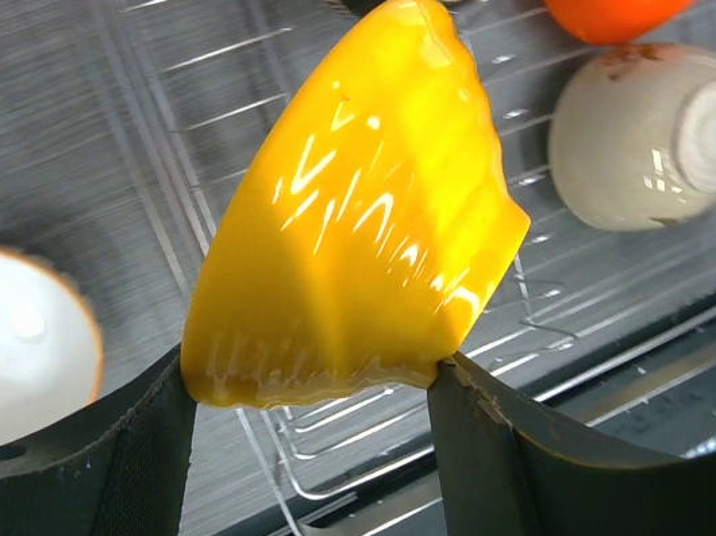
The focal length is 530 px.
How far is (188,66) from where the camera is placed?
0.288m

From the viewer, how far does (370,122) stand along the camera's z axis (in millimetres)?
113

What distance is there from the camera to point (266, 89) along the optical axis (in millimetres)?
303

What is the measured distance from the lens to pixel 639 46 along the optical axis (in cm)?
31.3

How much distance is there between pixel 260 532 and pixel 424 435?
0.135m

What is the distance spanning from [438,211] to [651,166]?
219 mm

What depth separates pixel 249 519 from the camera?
1.160ft

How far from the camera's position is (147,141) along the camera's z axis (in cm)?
28.8

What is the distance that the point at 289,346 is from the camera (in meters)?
0.123

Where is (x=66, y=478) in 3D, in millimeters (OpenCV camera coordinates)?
(-36, 26, 63)

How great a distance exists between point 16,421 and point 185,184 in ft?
0.501

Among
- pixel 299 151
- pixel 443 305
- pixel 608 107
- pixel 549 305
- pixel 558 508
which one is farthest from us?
pixel 549 305

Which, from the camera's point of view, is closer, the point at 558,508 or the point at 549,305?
the point at 558,508

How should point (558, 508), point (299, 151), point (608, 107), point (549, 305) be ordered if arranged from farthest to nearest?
point (549, 305), point (608, 107), point (299, 151), point (558, 508)

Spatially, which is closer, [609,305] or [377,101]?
[377,101]

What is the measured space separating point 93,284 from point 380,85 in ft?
0.796

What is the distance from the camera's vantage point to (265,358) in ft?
0.402

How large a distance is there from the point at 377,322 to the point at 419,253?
0.019 m

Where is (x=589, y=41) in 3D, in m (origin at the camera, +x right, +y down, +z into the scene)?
(0.138, -0.135, 0.325)

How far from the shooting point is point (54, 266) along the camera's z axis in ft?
0.935

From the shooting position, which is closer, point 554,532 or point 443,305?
point 554,532

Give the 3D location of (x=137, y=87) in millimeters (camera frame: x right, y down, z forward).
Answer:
(-119, -98, 282)

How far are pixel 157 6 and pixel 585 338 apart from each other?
364 millimetres
